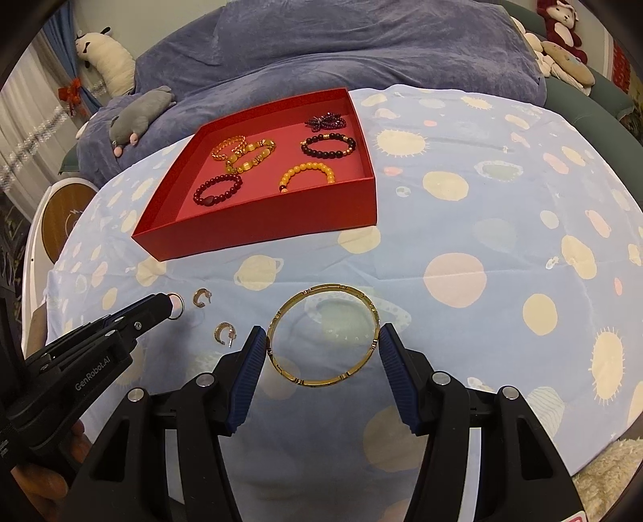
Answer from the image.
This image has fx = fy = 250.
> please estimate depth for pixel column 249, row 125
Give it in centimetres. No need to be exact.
34 cm
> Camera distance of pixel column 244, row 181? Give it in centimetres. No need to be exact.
28 cm
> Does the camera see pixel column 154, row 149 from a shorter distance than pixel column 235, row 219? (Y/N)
N
